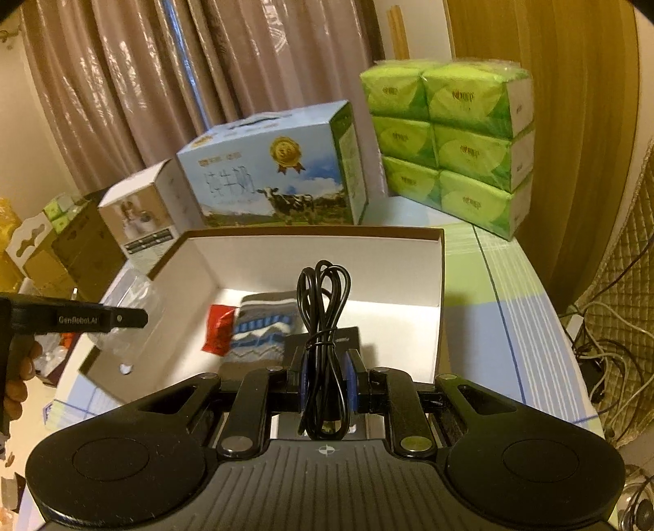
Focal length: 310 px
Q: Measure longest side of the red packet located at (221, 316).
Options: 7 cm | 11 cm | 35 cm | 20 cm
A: 7 cm
